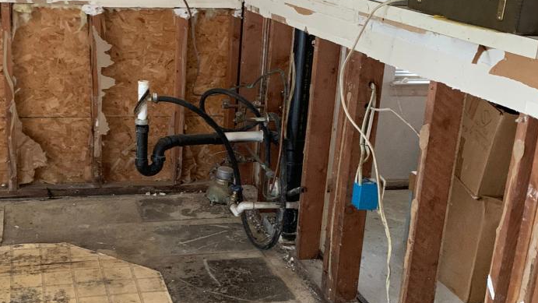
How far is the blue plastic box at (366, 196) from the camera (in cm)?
268.8
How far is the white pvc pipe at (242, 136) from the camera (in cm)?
345.5
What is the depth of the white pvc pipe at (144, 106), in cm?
319.1
